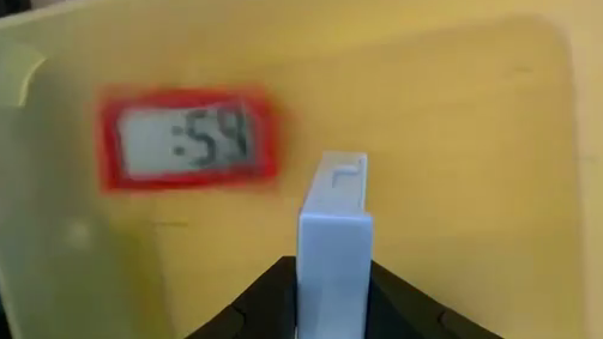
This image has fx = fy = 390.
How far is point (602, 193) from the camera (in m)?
0.138
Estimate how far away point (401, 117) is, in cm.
14.4
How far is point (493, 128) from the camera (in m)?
0.140
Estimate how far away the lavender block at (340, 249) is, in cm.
8.4
